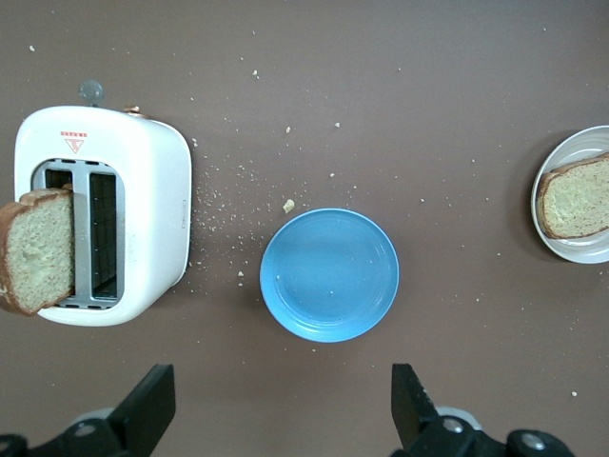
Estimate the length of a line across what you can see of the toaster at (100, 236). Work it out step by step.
Real size ≈ 21.7 cm
Edge pixels: (98, 326), (104, 109)
Size in the image = √((104 - 98)² + (326 - 109)²) = 217 px
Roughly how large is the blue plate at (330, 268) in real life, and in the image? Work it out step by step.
Real size ≈ 19.7 cm
Edge pixels: (261, 275), (398, 275)
Size in the image = 398 - 261 = 137 px
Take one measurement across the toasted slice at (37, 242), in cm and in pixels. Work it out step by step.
Real size ≈ 11.1 cm
Edge pixels: (37, 189), (37, 311)
Size in the image = 311 - 189 = 122 px
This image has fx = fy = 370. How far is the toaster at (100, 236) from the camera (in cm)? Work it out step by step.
Depth = focal length × real size / size in the image = 370 × 21.7 / 217 = 37.0 cm
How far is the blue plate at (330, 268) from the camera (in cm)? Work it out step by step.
Depth = focal length × real size / size in the image = 370 × 19.7 / 137 = 53.2 cm
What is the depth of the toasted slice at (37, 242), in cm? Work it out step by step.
Depth = focal length × real size / size in the image = 370 × 11.1 / 122 = 33.7 cm
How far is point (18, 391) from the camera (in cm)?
55.6
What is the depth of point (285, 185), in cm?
52.1
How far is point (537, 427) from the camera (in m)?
0.611
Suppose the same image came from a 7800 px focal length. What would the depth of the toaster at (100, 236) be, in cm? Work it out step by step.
Depth = focal length × real size / size in the image = 7800 × 21.7 / 217 = 780.0 cm
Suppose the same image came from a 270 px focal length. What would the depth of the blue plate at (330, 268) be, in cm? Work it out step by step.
Depth = focal length × real size / size in the image = 270 × 19.7 / 137 = 38.8 cm
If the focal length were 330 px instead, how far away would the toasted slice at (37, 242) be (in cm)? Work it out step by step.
Depth = focal length × real size / size in the image = 330 × 11.1 / 122 = 30.0 cm
